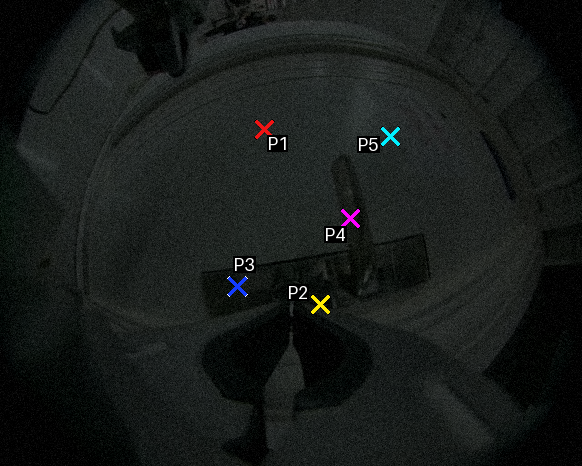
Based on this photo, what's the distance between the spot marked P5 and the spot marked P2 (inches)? 12.0
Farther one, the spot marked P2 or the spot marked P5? spot marked P5
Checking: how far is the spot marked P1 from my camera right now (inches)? 8.5
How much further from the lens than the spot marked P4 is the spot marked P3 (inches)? 2.3
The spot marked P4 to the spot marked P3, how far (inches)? 6.3
